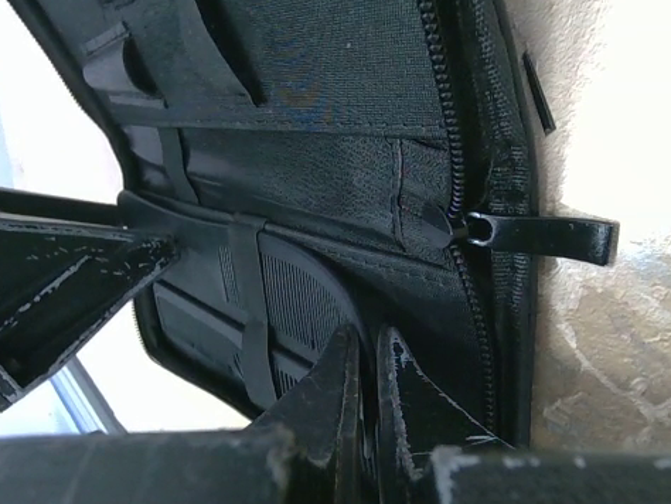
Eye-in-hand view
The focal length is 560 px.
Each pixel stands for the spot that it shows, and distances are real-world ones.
Prompt: Next, the distance between point <13, 164> and point <433, 254>.
Response: 19.8 in

Prompt: Depth of point <363, 322> minus depth of point <596, 424>?
Response: 1.6 in

Prompt: How far does the camera sit from point <10, 204>?
Response: 10.1 in

